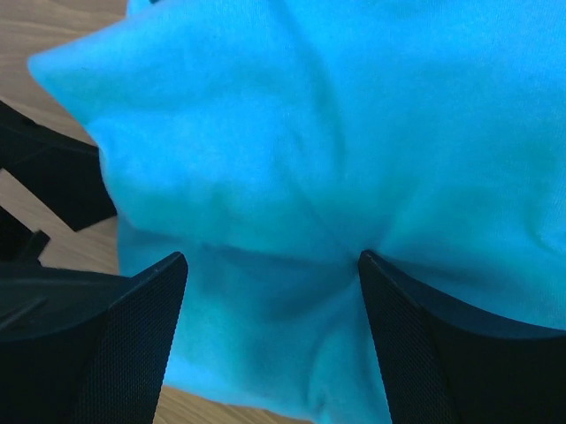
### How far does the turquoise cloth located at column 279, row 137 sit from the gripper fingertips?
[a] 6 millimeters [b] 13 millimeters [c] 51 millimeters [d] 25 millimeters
c

